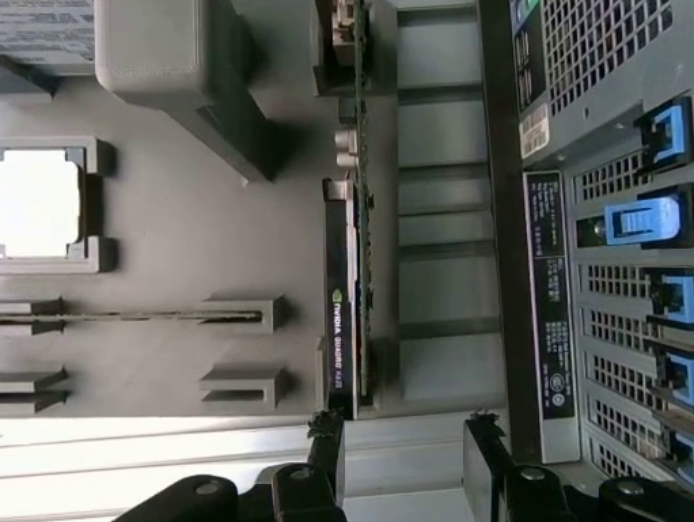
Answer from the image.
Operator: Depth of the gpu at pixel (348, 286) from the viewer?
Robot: The depth is 19.5 centimetres.
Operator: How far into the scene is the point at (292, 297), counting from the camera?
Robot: Its depth is about 27.0 centimetres.
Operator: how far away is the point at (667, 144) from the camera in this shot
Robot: That's 13.1 centimetres.
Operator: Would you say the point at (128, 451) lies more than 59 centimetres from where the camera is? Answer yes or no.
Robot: No
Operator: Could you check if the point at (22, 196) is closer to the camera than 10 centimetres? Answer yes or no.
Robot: No
